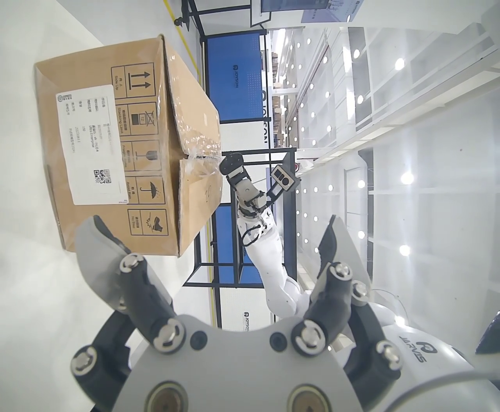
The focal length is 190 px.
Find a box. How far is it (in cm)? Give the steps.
Location: (117, 148)
Edges: (120, 44), (144, 253)
Size in pixels = sqrt((144 - 120)^2 + (253 - 44)^2) = 210 px
True size: about 23.2 cm
Distance = focal length * true size / size in pixels = 190 * 23.2 / 210 = 21.0 cm
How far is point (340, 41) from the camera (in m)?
3.87
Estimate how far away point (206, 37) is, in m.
2.92
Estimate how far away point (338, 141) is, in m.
4.79
